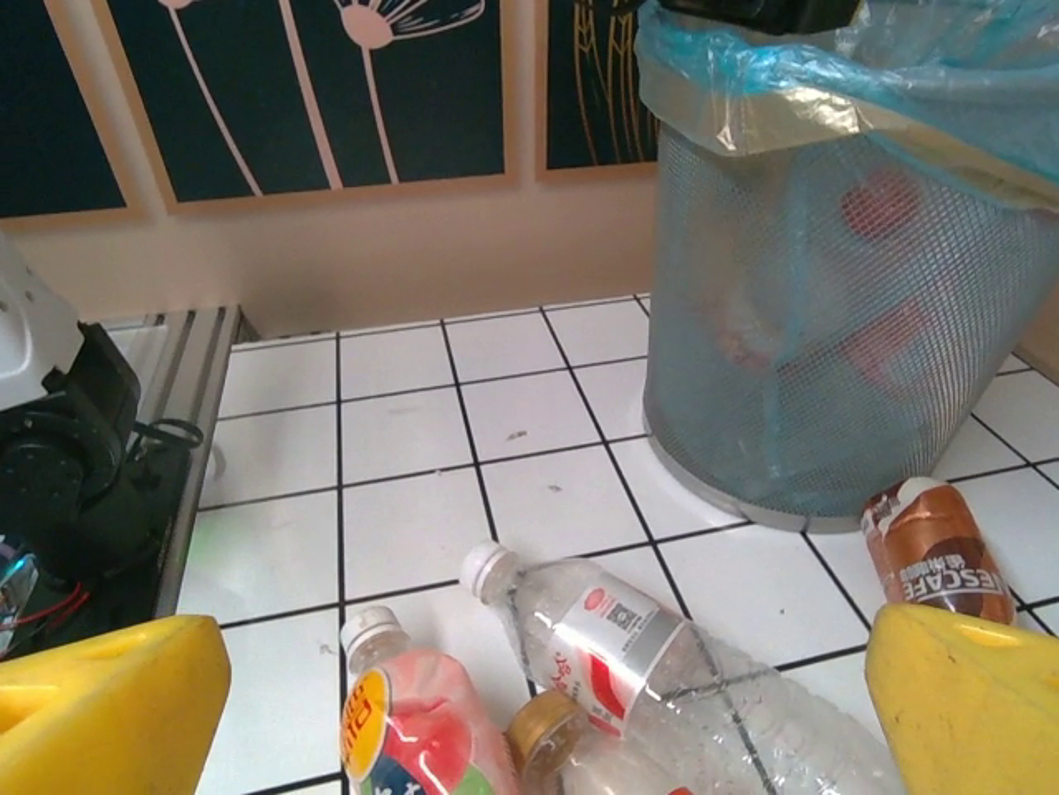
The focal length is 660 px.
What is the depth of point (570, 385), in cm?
56.2
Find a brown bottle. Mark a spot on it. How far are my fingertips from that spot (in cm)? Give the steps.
Where the fingertips would meet: pixel (543, 645), depth ≈ 9.3 cm
Brown bottle: pixel (935, 555), depth ≈ 35.0 cm
Ahead = object depth - fingertip depth = 35.0 - 9.3 = 25.7 cm
Right of the fingertips ≈ 21.8 cm
Down from the fingertips ≈ 4.7 cm
Distance = √(ahead² + right² + down²) = √(25.7² + 21.8² + 4.7²) = 34.0 cm
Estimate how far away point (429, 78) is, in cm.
58.1
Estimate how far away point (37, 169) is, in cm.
55.5
